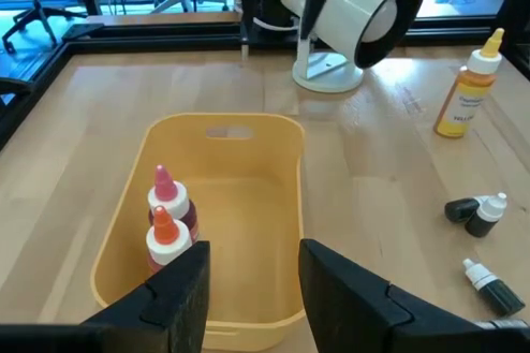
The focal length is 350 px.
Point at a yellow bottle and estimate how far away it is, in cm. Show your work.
Pixel: (469, 96)
Edge pixels: (457, 75), (488, 91)
Size in pixels = sqrt((488 - 457)**2 + (91 - 75)**2) = 35 px
True size ~ 3.6 cm
Depth = focal length * true size / size in pixels = 350 * 3.6 / 35 = 36.0 cm
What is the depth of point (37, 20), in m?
3.393
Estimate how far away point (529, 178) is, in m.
0.371
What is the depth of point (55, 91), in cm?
55.1
